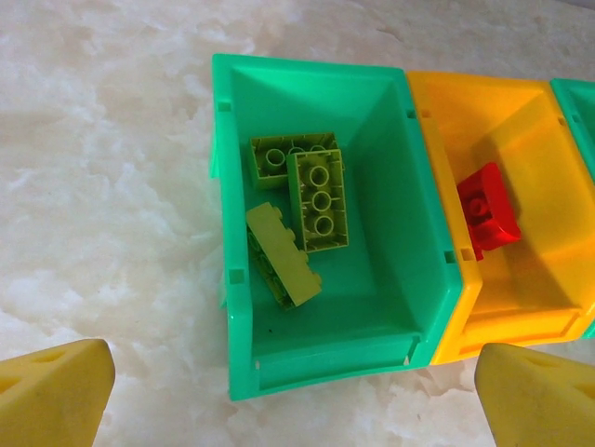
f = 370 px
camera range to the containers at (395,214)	23.4 cm
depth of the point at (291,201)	24.3 cm
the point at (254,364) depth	18.1 cm
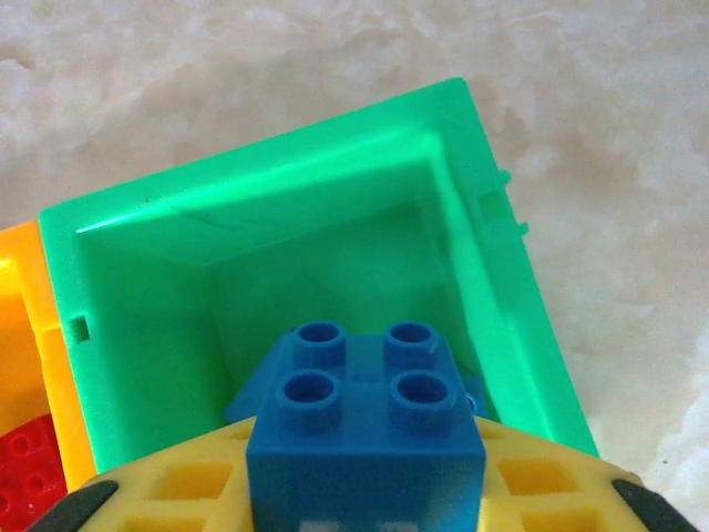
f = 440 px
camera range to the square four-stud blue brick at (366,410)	6.5 cm
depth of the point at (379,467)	5.8 cm
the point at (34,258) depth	11.8 cm
